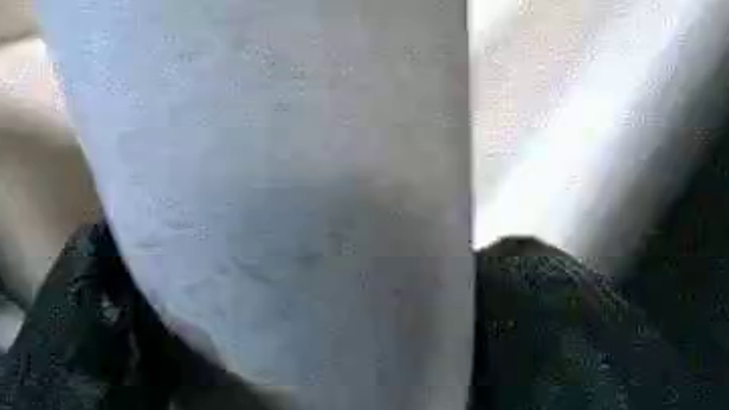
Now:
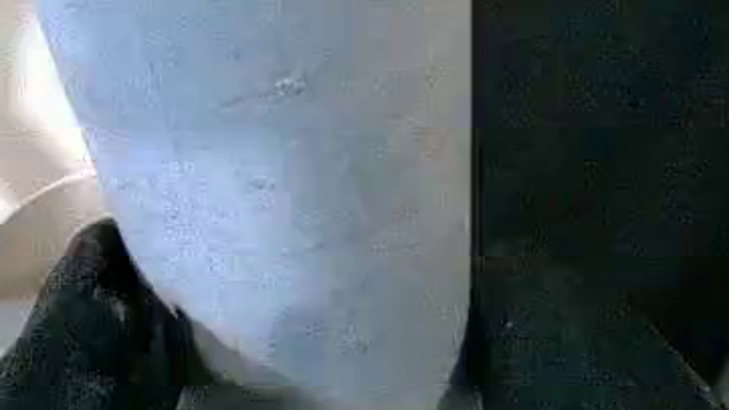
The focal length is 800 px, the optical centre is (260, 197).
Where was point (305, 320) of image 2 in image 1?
moved
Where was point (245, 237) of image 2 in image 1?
moved
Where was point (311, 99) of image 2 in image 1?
moved
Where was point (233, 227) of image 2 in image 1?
moved
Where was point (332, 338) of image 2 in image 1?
moved
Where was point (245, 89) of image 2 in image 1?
moved
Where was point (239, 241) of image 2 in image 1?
moved
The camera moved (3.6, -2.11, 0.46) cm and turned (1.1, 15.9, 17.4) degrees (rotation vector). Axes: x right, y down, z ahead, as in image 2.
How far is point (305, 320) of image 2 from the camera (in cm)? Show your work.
Match in image 1: it moved, so can't triangulate
Depth ≈ 8.1 cm
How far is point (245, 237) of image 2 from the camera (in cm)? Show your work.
Match in image 1: it moved, so can't triangulate
Depth ≈ 7.7 cm
